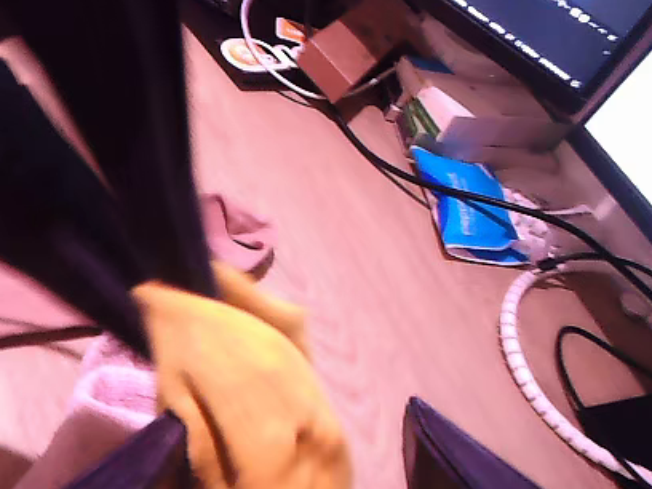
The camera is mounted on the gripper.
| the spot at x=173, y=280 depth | 123 millimeters |
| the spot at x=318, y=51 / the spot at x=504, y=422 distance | 345 millimeters |
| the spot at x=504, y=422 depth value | 493 millimeters |
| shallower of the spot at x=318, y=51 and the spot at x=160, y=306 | The spot at x=160, y=306 |
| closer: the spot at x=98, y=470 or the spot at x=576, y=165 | The spot at x=98, y=470 |
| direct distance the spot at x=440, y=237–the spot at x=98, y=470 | 526 millimeters |
